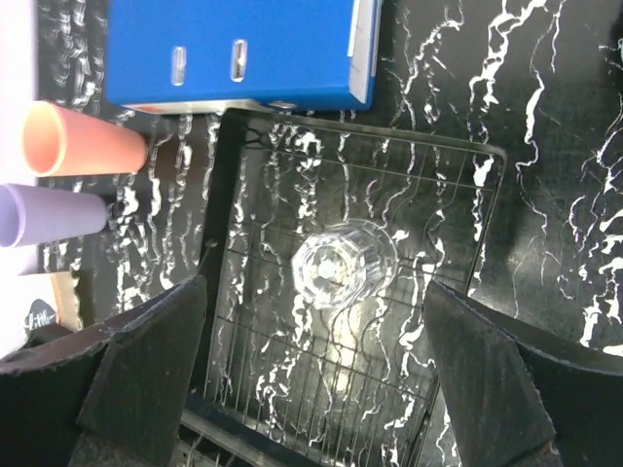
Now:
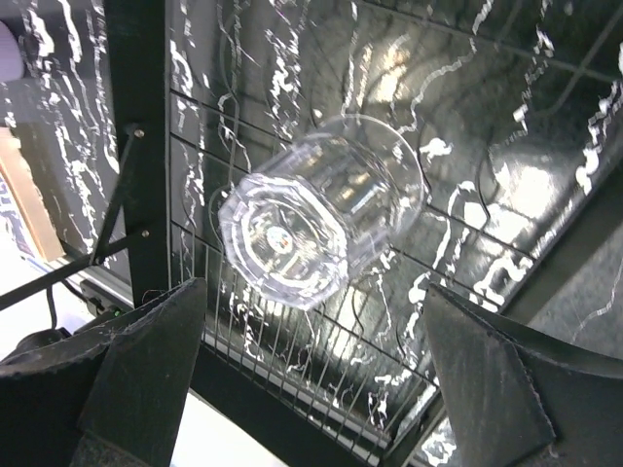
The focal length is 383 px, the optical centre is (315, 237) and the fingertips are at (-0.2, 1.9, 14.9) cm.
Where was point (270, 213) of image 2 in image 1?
[321, 255]
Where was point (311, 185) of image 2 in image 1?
[344, 236]
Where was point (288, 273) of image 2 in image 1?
[331, 292]
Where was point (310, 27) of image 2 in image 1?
[321, 181]
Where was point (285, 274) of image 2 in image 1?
[329, 293]
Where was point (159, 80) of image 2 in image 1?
[227, 214]
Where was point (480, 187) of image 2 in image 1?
[428, 253]
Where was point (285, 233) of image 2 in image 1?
[330, 265]
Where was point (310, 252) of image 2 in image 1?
[343, 273]
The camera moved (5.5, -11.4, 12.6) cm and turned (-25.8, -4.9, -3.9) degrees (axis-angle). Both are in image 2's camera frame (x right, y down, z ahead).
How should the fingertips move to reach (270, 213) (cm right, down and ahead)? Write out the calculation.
Same point in image 1: (321, 255)
Lens distortion: small
Without the rotation = (321, 255) rotated by (25.8, 4.9, 3.9) degrees = (361, 75)
Shift in y = 75 - 213 = -138 px
Pixels from centre = 75 - 237 = -162 px
Depth = (focal length * move down - pixels from centre * move ahead) / shift = (383 * (-11.4) - (-162) * 12.6) / (-138) = (-4366.2 - (-2041.2)) / (-138) = -2325 / (-138) = 16.8 cm
Right of the camera = (x - centre x) * depth / focal length = (270 - 315) * 16.8 / 383 = -2.0 cm
Down from the camera = (y - centre y) * depth / focal length = (213 - 237) * 16.8 / 383 = -1.1 cm
From the fingertips = (right, down, depth) - fingertips = (-2.0, -1.1, 16.8) - (-0.2, 1.9, 14.9) = (-1.8, -3.0, 1.9) cm
Would the fingertips close on that exact spot? no
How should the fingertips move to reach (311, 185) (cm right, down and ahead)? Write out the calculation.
Same point in image 1: (344, 236)
Lens distortion: small
Without the rotation = (344, 236) rotated by (25.8, 4.9, 3.9) degrees = (389, 53)
Shift in y = 53 - 185 = -132 px
Pixels from centre = 53 - 237 = -184 px
Depth = (focal length * move down - pixels from centre * move ahead) / shift = (383 * (-11.4) - (-184) * 12.6) / (-132) = (-4366.2 - (-2318.4)) / (-132) = -2047.8 / (-132) = 15.5 cm
Right of the camera = (x - centre x) * depth / focal length = (311 - 315) * 15.5 / 383 = -0.2 cm
Down from the camera = (y - centre y) * depth / focal length = (185 - 237) * 15.5 / 383 = -2.1 cm
From the fingertips = (right, down, depth) - fingertips = (-0.2, -2.1, 15.5) - (-0.2, 1.9, 14.9) = (0.0, -4.0, 0.6) cm
Would the fingertips close on that exact spot? no
